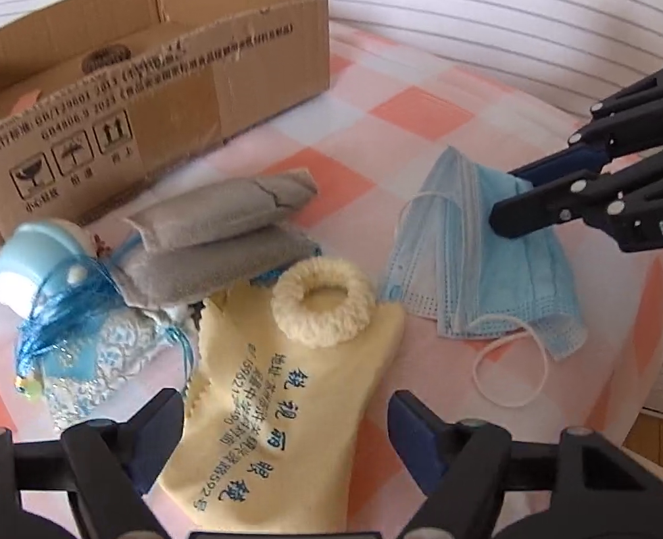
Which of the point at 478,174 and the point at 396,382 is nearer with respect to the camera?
the point at 396,382

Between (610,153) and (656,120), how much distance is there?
0.030m

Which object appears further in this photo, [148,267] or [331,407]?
[148,267]

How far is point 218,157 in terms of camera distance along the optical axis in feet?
0.958

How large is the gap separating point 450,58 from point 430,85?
0.587ft

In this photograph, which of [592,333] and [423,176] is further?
[423,176]

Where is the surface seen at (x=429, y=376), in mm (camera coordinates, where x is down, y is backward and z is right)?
(42, -191, 40)

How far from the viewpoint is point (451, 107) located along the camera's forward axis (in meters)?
0.337

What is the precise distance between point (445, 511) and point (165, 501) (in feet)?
0.403

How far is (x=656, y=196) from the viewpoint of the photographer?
0.485ft

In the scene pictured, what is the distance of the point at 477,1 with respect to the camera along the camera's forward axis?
0.443 meters

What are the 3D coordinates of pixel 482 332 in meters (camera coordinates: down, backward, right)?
(0.027, -0.203, 0.065)

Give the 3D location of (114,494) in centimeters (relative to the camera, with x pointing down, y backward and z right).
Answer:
(3.7, -6.8, -3.5)

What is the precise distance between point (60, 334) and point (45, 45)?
34.8 centimetres

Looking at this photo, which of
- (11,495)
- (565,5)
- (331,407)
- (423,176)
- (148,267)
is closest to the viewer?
(11,495)

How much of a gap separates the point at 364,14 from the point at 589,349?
1.447 ft

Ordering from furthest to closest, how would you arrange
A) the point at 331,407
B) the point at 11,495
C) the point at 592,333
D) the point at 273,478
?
the point at 592,333 → the point at 331,407 → the point at 273,478 → the point at 11,495

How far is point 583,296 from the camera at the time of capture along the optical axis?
0.221 m

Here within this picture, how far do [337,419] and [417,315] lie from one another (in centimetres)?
6.6

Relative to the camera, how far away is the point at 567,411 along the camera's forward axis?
0.187 m

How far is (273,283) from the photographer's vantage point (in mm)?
212

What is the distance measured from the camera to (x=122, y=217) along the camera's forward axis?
0.255 meters

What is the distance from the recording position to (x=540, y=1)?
416mm
